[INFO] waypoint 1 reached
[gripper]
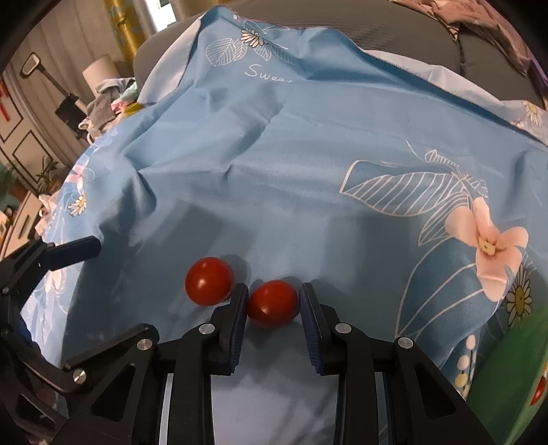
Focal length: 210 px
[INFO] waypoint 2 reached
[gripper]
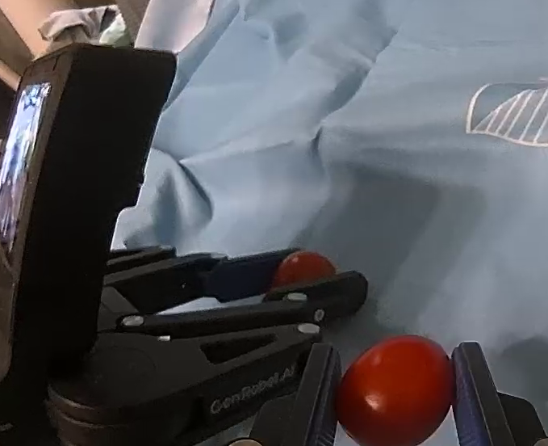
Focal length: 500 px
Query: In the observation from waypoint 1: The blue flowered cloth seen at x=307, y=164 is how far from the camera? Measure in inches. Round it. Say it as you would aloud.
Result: Five inches.
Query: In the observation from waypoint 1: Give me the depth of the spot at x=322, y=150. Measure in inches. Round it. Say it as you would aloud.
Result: Six inches.
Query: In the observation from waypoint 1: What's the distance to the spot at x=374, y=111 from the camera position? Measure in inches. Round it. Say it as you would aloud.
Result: Eight inches.
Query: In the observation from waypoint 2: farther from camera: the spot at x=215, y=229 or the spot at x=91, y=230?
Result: The spot at x=215, y=229.
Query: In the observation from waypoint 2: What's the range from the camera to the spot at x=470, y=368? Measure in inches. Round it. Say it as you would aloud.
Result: Four inches.
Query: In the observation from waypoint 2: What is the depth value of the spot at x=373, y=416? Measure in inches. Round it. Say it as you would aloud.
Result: Four inches.
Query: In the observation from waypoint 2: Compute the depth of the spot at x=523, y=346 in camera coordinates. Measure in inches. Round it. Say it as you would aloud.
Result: Six inches.
